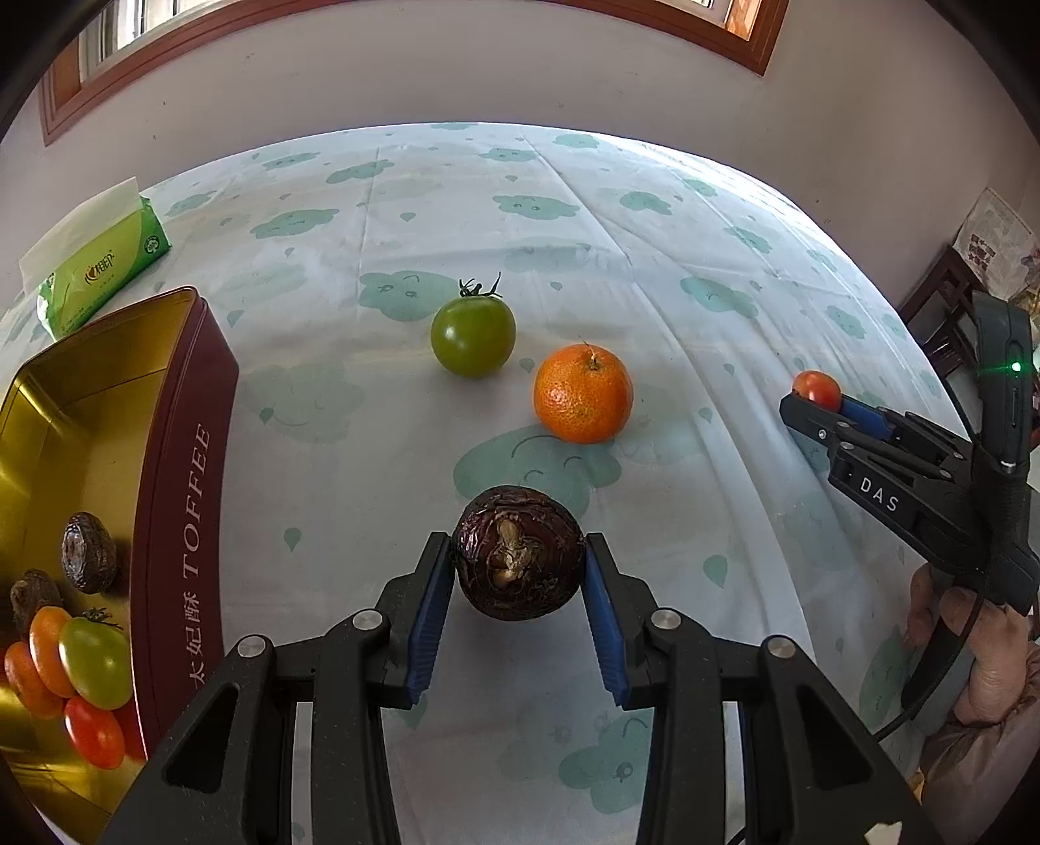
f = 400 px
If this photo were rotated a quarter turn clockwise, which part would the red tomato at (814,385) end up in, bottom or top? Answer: bottom
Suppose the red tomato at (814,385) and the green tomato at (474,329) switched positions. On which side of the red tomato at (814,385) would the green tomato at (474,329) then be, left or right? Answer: right
